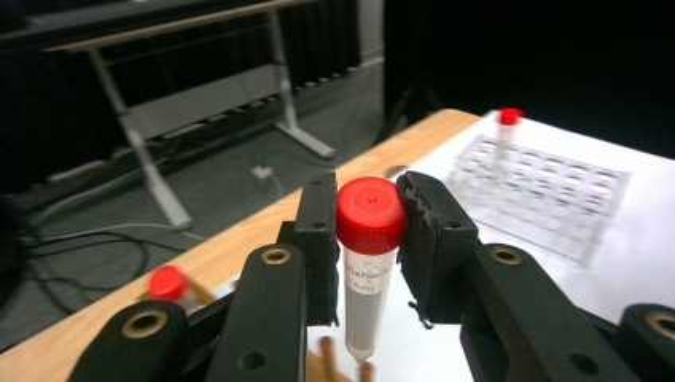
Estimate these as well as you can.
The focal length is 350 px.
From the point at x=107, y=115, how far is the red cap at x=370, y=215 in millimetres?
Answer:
2115mm
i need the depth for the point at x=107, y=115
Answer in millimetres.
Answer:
1779mm
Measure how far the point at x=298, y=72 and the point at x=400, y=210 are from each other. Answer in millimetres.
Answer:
2431mm
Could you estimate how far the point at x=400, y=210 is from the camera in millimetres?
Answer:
87mm
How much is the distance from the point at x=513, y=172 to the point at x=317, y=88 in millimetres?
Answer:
2288mm
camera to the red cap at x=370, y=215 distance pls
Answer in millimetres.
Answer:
85mm
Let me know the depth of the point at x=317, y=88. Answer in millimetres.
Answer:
2512mm
